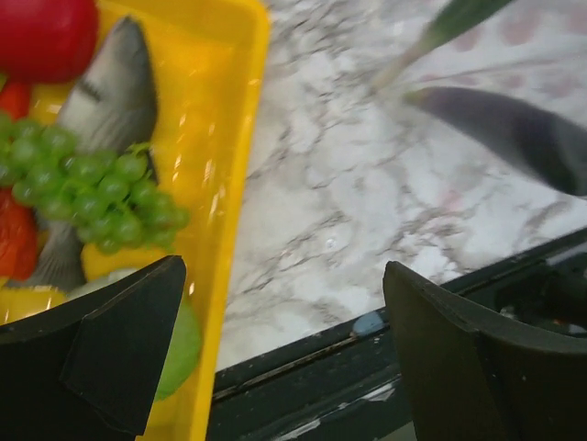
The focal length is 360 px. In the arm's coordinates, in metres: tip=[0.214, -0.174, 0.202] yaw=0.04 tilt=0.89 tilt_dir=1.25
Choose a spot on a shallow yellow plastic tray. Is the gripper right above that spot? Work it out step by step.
Shallow yellow plastic tray: at (206, 43)
Where the gripper would land: (220, 241)
Offset right in the picture ≈ 0.001 m
Offset up in the picture ≈ 0.164 m
Picture right, in the arm's axes = (cos(yaw), sin(yaw)) = (cos(0.04), sin(0.04)) = (0.999, 0.040)
Picture up, in the arm's axes = (-sin(yaw), cos(yaw)) = (-0.040, 0.999)
Move = offset right × picture right + offset up × picture up = 0.001 × (0.999, 0.040) + 0.164 × (-0.040, 0.999) = (-0.006, 0.164) m
New position = tip + move = (0.214, -0.174) + (-0.006, 0.164) = (0.208, -0.010) m
Length of the move = √((-0.006)² + 0.164²) = 0.164 m
Lined up (within 0.02 m)? 0.164 ≥ 0.02, so no
